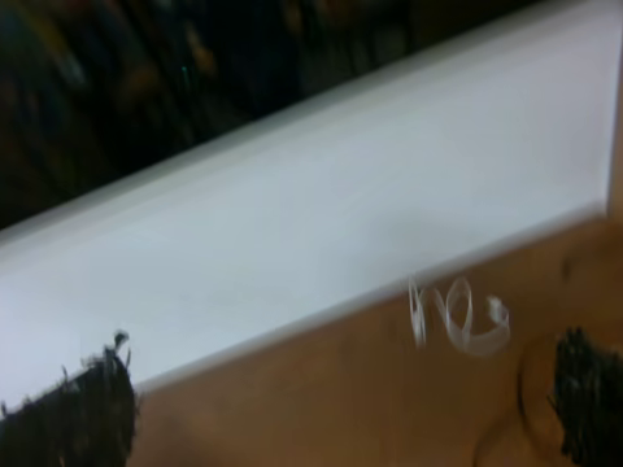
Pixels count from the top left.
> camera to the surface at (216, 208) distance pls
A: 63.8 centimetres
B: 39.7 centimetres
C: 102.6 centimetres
A: 63.8 centimetres
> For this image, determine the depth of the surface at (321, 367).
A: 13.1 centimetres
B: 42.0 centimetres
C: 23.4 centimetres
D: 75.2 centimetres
D: 75.2 centimetres
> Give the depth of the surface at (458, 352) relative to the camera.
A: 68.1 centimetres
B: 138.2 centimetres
A: 68.1 centimetres
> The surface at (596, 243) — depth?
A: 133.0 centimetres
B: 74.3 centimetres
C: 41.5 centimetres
B: 74.3 centimetres
